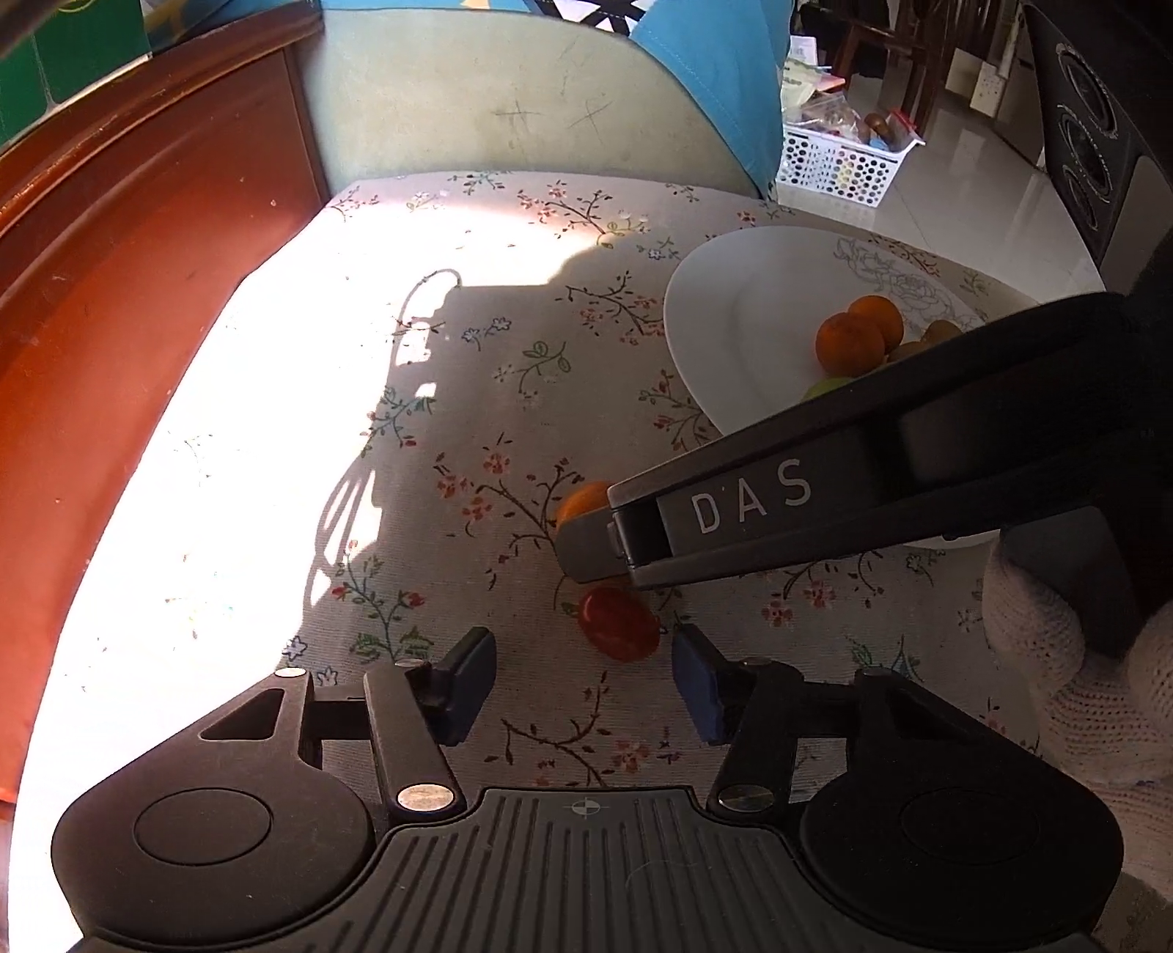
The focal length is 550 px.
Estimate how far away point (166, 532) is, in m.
0.188
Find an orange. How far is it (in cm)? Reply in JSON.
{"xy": [877, 309], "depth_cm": 22.1}
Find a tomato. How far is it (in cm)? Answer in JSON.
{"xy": [616, 623], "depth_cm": 16.3}
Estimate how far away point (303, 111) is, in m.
0.268
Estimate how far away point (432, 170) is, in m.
0.326
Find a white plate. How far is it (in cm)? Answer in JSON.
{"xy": [747, 303], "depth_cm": 24.9}
